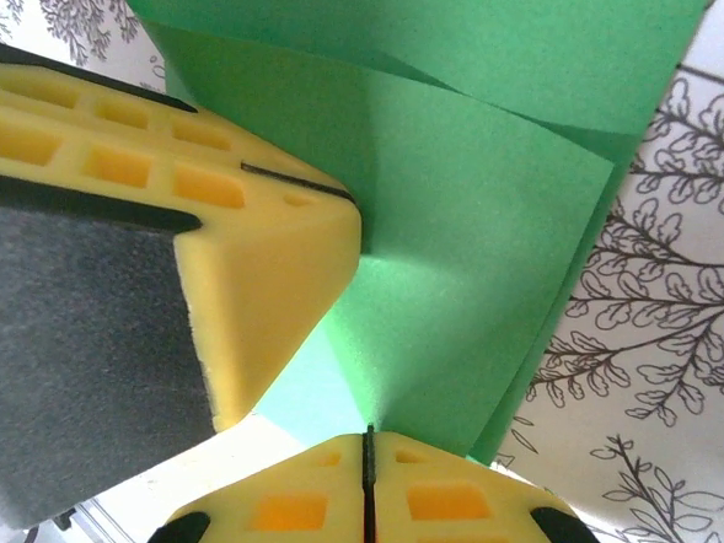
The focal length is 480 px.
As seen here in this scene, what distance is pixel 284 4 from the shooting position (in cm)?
8.3

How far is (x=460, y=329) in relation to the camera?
3.31 inches

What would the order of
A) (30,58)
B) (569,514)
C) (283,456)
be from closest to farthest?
(569,514) < (30,58) < (283,456)

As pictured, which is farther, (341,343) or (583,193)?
(341,343)

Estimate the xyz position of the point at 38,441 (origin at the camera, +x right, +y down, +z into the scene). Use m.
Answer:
(-0.042, 0.022, 0.062)

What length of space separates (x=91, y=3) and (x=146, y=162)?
0.266 ft

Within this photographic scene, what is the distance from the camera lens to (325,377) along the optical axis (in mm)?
109

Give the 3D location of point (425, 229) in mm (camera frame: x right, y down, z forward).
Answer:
(11, -7, 81)

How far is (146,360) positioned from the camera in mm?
61

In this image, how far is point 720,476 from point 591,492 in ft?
0.067

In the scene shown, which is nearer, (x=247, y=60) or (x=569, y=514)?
(x=569, y=514)

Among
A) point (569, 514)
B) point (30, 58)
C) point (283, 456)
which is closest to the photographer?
point (569, 514)

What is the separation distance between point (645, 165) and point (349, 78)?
47mm

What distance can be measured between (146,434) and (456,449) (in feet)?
0.190

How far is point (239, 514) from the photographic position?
62 millimetres

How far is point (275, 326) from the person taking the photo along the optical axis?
0.234ft

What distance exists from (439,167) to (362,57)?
0.023 metres

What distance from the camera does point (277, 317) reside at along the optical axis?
0.071 metres

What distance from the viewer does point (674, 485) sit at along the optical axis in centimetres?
7.4

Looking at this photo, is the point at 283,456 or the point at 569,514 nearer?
the point at 569,514

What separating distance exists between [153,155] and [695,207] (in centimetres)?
7.2

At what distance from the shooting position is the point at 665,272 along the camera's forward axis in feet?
0.211

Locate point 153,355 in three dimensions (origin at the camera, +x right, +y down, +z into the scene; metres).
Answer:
(-0.026, 0.011, 0.061)
